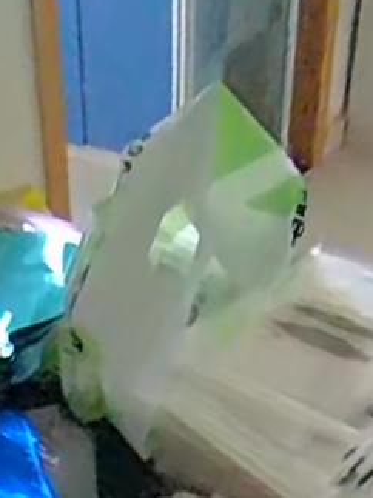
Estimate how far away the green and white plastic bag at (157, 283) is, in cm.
64.0
